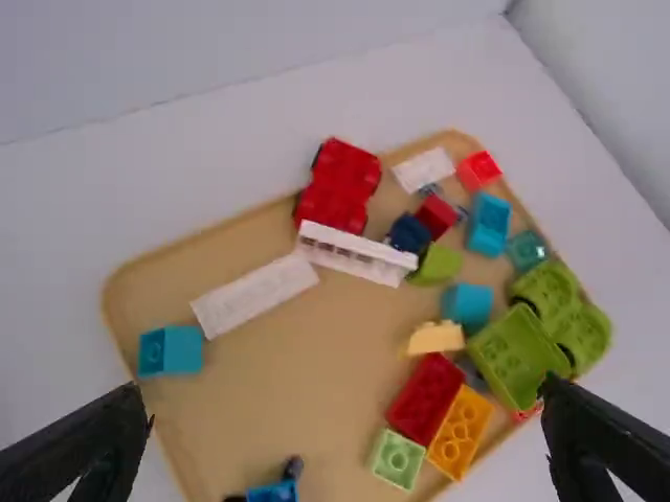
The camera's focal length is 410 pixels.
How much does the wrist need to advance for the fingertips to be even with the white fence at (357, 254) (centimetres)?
23.4cm forward.
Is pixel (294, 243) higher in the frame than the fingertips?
Yes.
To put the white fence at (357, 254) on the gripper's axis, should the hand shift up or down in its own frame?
Shift down.
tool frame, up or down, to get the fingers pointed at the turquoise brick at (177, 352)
You'd move down.
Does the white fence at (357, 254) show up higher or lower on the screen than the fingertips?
In the picture, the white fence at (357, 254) appears higher than the fingertips.
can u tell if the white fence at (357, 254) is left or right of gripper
Hmm, right.
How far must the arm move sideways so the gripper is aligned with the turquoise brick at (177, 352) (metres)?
0.116m left, roughly.
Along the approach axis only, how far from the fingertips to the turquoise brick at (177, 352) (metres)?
The turquoise brick at (177, 352): 0.153m.
